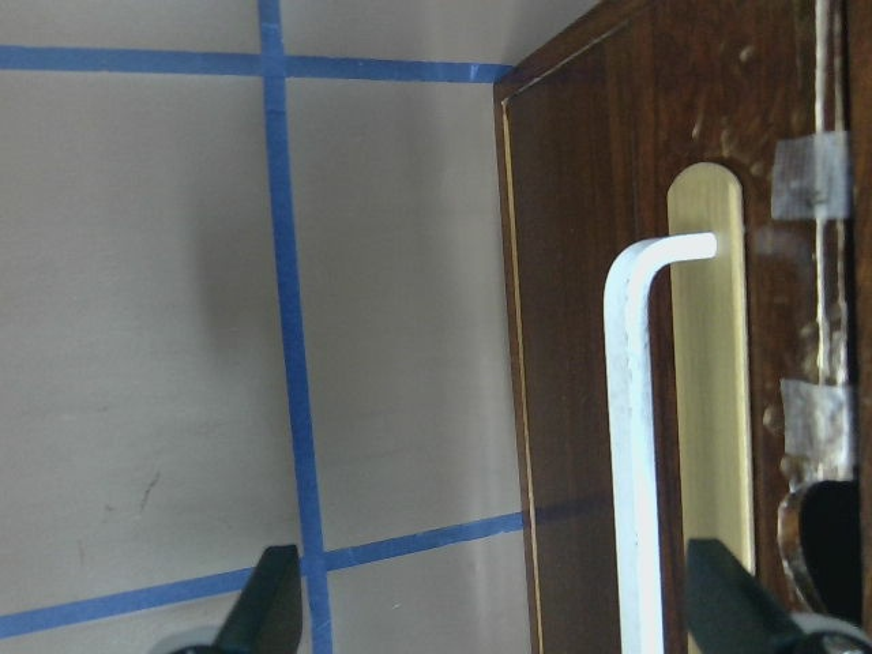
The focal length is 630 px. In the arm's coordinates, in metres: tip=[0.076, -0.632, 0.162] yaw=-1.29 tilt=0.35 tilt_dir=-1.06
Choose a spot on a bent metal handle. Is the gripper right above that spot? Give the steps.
Bent metal handle: pixel (641, 262)
Spot straight below the gripper: (356, 435)
Error right in the picture ≈ 0.051 m
Error up in the picture ≈ 0.075 m
Picture right, in the arm's axes = (cos(yaw), sin(yaw)) = (cos(-1.29), sin(-1.29)) = (0.277, -0.961)
Picture up, in the arm's axes = (-sin(yaw), cos(yaw)) = (0.961, 0.277)
Move = error right * picture right + error up * picture up = 0.051 * (0.277, -0.961) + 0.075 * (0.961, 0.277) = (0.086, -0.028) m
Goal = tip + move = (0.076, -0.632) + (0.086, -0.028) = (0.162, -0.660) m
Distance to move = sqrt(0.086^2 + (-0.028)^2) = 0.090 m
Lined up (within 0.02 m)? 0.090 >= 0.02, so no
